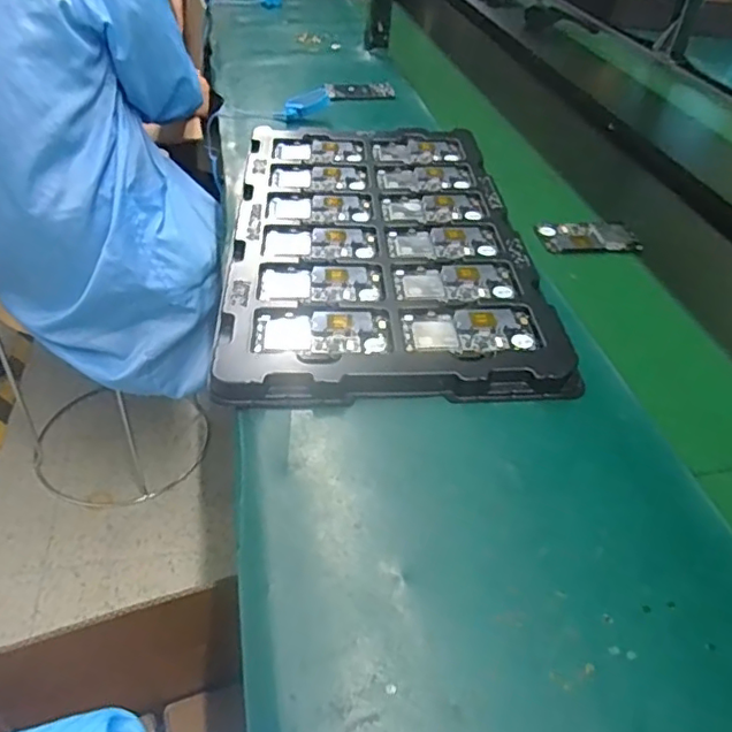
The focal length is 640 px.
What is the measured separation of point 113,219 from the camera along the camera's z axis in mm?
936

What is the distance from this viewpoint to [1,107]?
87.0 centimetres

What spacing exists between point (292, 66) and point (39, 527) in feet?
3.34

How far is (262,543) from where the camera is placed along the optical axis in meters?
0.45

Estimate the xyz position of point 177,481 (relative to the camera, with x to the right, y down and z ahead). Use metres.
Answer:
(-0.401, 0.246, 1.364)

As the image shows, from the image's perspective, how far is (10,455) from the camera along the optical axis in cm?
136.6

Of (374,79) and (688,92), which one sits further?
(688,92)

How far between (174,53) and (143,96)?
0.315 ft

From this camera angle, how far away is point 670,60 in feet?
4.61

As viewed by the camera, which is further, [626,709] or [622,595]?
[622,595]

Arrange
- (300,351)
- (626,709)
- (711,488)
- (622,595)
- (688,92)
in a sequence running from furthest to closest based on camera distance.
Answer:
(688,92) > (300,351) > (711,488) > (622,595) > (626,709)

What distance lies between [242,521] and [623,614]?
0.27 meters

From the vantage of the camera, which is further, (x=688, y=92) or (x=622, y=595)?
(x=688, y=92)

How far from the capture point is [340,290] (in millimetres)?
667

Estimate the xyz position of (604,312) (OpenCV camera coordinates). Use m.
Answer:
(0.263, -0.059, 0.704)

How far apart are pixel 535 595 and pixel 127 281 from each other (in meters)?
0.77

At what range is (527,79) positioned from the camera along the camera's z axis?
1432mm

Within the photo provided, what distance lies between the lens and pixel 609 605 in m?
0.43

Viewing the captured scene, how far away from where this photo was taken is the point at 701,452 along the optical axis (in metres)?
0.58

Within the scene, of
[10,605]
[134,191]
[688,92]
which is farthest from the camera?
[688,92]

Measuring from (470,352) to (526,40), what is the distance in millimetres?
1351

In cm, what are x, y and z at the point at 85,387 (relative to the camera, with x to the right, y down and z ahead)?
(-66.2, 5.0, 151.2)

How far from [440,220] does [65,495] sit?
3.227 feet
